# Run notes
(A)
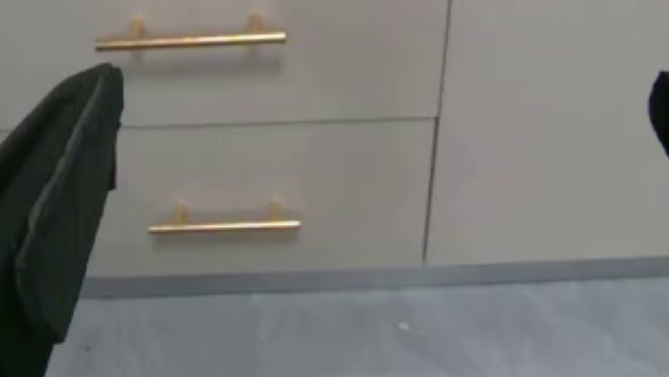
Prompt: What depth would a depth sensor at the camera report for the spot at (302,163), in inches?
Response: 26.1

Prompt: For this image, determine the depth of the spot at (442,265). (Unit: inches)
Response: 31.1

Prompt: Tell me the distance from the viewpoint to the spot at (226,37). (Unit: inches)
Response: 21.1

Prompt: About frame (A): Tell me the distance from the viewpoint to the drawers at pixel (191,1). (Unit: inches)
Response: 20.9

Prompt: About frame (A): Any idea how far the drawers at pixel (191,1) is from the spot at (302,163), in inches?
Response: 7.7

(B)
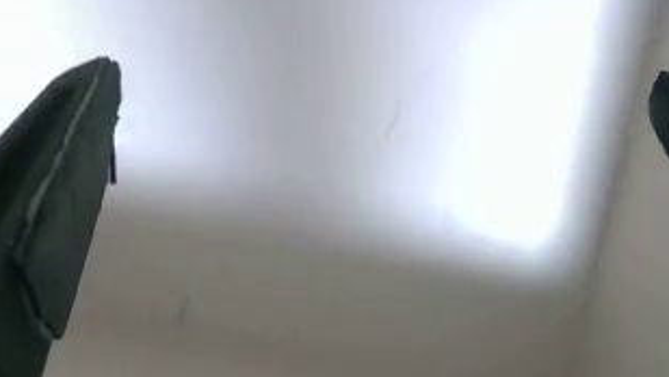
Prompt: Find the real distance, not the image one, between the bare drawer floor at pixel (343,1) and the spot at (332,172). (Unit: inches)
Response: 3.2

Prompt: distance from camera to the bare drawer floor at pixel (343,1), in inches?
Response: 12.6

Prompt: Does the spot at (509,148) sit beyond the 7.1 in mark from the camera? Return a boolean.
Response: true

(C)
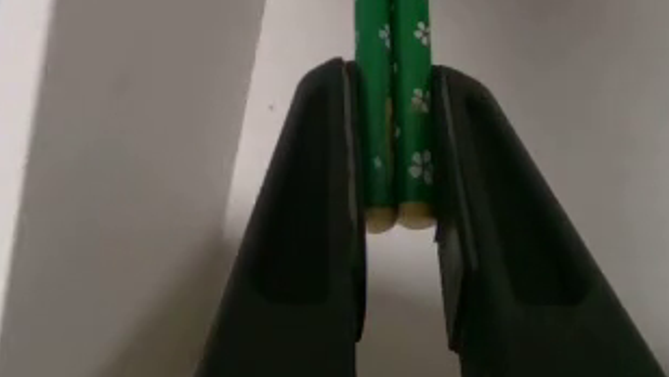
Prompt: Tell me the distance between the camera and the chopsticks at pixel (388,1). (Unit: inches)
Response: 5.7

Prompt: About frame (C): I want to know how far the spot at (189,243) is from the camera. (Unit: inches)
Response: 11.3

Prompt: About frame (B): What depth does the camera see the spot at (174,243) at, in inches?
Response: 13.6

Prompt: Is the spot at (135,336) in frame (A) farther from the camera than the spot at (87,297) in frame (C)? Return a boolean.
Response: true

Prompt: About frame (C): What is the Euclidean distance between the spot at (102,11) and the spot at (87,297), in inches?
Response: 3.5

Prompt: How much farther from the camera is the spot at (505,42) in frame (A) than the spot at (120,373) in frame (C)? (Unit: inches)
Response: 12.3

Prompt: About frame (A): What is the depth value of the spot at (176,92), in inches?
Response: 23.4

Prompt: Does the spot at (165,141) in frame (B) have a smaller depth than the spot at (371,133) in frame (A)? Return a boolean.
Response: true

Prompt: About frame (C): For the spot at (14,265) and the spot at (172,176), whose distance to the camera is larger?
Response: spot at (172,176)

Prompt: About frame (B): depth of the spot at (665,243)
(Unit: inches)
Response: 11.1

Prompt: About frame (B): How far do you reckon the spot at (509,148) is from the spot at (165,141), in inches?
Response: 6.4

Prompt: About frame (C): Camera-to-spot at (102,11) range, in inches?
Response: 7.7

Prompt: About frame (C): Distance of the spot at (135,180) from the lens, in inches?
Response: 9.3

